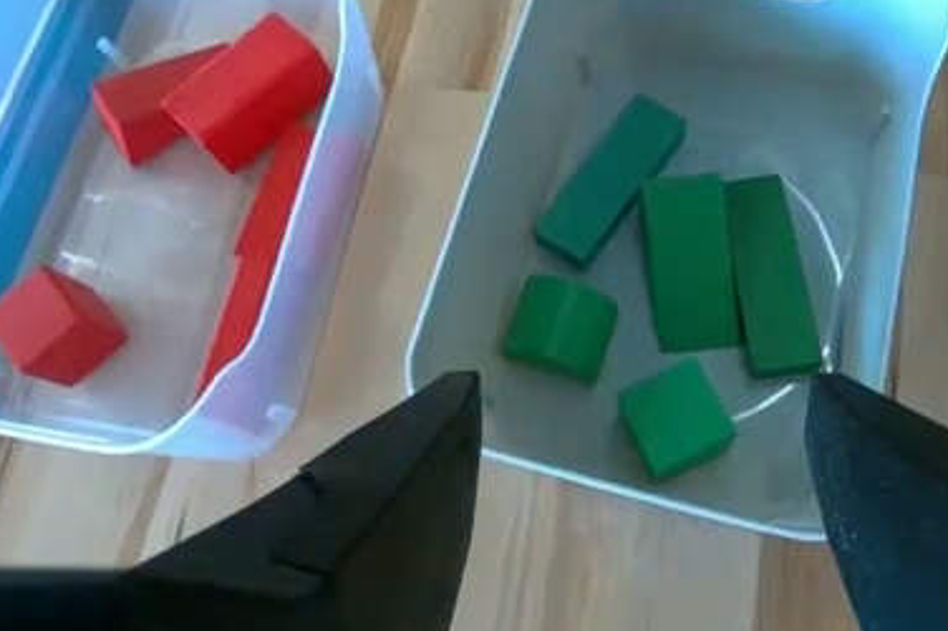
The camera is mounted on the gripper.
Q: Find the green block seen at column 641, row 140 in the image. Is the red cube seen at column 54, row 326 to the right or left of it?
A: Left
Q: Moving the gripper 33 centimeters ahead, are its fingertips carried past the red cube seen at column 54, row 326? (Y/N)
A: Y
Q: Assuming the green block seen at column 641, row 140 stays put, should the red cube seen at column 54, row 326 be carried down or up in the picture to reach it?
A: Up
